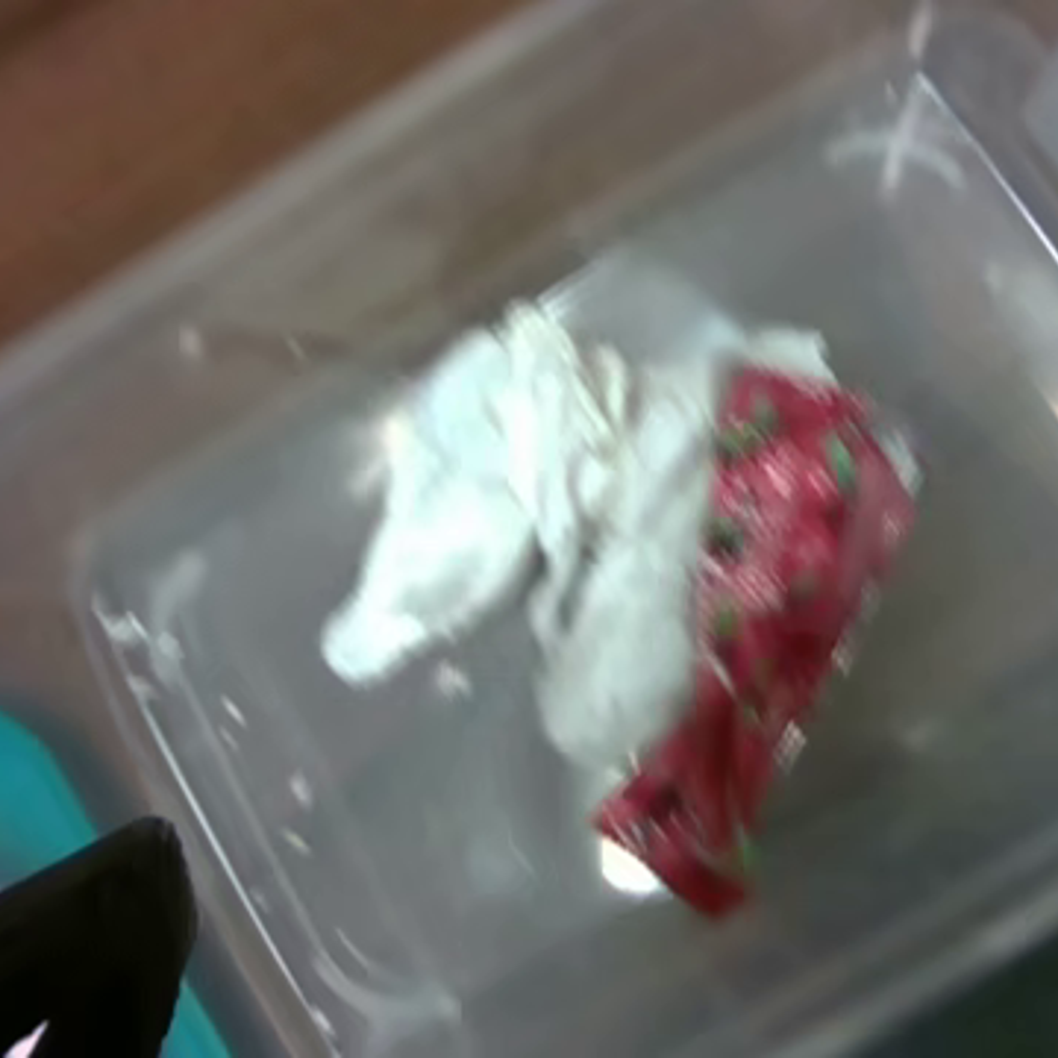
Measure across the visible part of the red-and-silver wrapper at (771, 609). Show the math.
True span ≈ 13.3 cm
Edges: (684, 901), (837, 389)
Span in pixels = sqrt((837 - 684)^2 + (901 - 389)^2) = 534 px
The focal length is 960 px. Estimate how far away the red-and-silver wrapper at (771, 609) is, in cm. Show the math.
Depth = focal length * true span / span in pixels = 960 * 13.3 / 534 = 23.9 cm
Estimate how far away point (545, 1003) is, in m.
0.256
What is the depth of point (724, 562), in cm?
22.2
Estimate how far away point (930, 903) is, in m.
0.253
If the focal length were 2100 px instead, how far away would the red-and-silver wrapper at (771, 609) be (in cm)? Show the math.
Depth = focal length * true span / span in pixels = 2100 * 13.3 / 534 = 52.3 cm
